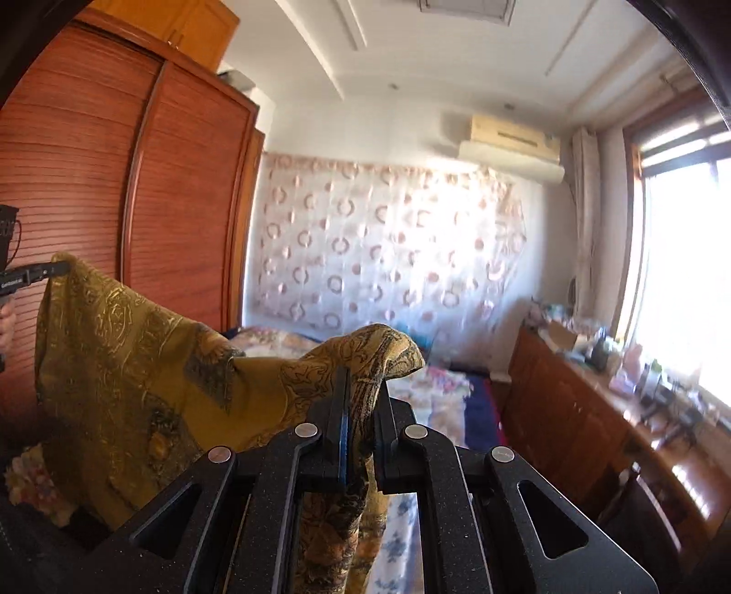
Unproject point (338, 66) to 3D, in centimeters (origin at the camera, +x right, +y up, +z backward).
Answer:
(-15.6, 184.6, -161.6)

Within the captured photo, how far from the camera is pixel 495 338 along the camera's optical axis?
6.956 ft

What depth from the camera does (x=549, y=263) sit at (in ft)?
6.348

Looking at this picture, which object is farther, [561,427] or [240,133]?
[240,133]

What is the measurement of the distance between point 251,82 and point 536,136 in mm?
2080

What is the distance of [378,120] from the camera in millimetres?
2044

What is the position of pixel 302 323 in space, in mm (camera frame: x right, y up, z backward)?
(-491, -188, -2452)

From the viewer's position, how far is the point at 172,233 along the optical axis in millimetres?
1014

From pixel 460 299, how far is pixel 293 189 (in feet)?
5.530

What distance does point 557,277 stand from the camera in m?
1.936

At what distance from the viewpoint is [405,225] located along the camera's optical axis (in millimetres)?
2134

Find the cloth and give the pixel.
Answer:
[128, 366]

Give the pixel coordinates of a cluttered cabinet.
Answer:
(594, 411)

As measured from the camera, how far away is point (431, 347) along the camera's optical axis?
2090 millimetres

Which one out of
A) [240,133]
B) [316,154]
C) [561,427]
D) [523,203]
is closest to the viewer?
[561,427]

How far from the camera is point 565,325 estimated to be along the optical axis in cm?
145.5

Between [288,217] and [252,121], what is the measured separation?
105.6cm

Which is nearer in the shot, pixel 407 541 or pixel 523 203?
pixel 407 541

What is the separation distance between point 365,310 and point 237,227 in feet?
4.053
